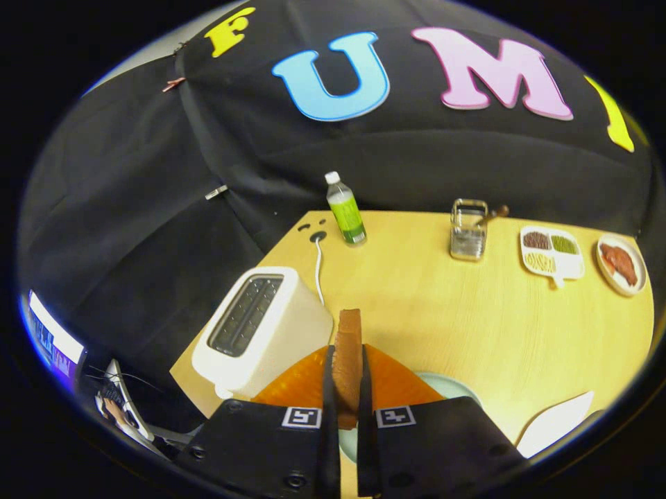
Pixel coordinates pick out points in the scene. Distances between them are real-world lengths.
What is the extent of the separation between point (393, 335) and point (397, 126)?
559mm

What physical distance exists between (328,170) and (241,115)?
0.438 metres

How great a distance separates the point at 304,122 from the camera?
0.603 metres

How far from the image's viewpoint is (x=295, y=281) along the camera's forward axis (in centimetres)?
28.6

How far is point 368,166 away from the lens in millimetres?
627

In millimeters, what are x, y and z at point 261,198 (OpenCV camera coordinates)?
(-310, -251, 924)

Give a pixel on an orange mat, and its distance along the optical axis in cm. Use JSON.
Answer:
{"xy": [299, 381], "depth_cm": 9.3}

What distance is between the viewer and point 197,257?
0.814 metres

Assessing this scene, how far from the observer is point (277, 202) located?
933 mm

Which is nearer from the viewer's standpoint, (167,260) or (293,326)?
(293,326)

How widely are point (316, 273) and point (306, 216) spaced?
1.319 ft

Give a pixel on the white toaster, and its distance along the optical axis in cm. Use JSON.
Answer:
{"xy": [260, 330], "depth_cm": 22.7}

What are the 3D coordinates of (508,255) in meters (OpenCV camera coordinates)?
(0.373, 0.010, 0.383)

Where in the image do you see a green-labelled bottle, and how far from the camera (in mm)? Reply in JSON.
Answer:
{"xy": [345, 209], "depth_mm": 519}

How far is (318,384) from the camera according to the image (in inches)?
3.52

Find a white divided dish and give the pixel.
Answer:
(551, 253)

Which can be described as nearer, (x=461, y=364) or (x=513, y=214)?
(x=461, y=364)

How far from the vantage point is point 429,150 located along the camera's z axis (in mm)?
503

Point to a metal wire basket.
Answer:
[468, 232]

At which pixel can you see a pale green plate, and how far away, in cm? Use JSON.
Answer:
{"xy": [455, 385], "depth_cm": 21.2}

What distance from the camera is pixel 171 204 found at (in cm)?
71.4

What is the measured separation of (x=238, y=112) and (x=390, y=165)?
61.6 cm

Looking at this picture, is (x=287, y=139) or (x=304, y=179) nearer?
(x=287, y=139)
